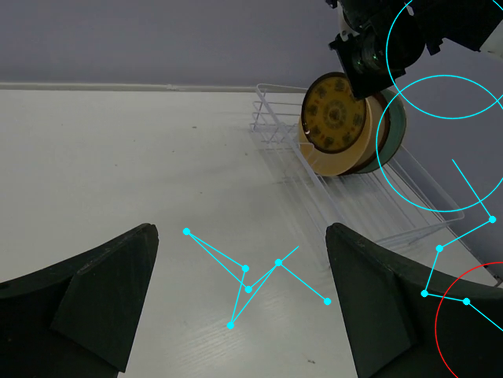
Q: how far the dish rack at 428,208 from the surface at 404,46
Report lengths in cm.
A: about 56 centimeters
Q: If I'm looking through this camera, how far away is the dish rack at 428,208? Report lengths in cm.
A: about 78 centimeters
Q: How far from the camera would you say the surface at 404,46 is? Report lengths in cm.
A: about 33 centimeters
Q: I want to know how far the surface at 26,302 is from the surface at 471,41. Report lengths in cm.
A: about 39 centimeters
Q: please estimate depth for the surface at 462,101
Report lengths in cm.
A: about 73 centimeters
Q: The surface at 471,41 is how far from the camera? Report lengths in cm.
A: about 29 centimeters
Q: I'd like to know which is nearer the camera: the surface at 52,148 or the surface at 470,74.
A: the surface at 52,148
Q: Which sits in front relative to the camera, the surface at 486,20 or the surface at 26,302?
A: the surface at 26,302
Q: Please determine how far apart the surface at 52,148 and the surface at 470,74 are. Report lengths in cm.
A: about 89 centimeters
